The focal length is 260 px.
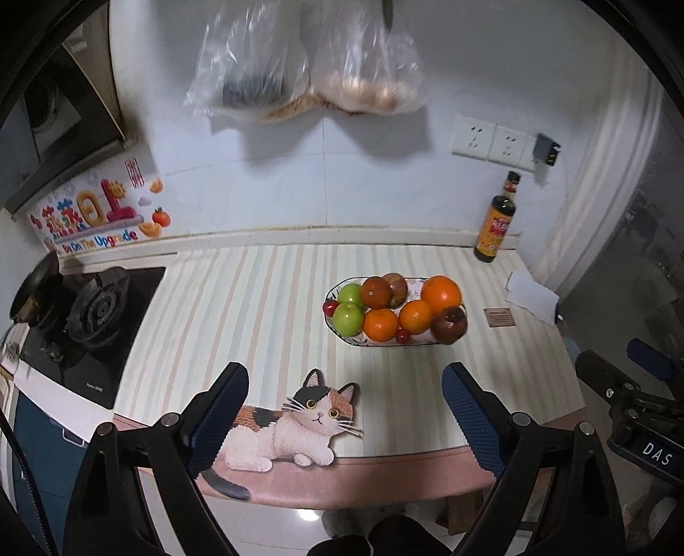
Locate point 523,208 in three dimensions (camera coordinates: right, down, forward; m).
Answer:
(0.481, -0.222, 0.558)

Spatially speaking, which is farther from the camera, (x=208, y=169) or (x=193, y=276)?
(x=193, y=276)

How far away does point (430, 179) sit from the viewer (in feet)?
1.71

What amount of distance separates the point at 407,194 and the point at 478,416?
21.68 inches

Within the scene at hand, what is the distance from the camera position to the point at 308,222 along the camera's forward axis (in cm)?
61.0

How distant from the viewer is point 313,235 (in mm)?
623

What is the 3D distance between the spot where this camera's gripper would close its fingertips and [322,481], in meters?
0.31

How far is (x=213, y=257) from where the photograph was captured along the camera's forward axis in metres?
0.61

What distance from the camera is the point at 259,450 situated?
33.8 centimetres

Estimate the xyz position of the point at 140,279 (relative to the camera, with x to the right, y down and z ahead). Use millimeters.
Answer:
(-555, -30, 559)

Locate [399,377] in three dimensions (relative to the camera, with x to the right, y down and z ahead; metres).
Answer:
(0.094, 0.148, 0.425)

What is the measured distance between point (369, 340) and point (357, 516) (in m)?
0.89

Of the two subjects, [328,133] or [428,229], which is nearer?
[328,133]

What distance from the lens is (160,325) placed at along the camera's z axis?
0.47m

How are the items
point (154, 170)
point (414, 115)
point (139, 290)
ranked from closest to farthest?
point (414, 115) → point (154, 170) → point (139, 290)

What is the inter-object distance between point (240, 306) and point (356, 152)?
1.294 feet

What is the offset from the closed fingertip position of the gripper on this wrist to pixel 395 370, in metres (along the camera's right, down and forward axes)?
(0.088, 0.102, 0.303)

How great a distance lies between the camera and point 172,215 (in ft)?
1.82

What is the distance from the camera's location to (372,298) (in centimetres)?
42.7

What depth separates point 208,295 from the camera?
0.53m

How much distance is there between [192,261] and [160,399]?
36.9cm

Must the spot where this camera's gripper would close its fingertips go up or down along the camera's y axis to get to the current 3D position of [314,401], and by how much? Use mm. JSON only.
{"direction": "down", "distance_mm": 144}

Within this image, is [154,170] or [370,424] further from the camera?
[154,170]

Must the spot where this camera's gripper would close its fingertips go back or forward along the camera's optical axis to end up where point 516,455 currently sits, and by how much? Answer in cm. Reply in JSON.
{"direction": "back", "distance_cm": 7.9}

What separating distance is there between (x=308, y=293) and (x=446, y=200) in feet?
1.26

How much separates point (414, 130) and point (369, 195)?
17.9cm

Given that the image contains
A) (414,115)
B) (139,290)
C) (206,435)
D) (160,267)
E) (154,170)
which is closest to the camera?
(206,435)
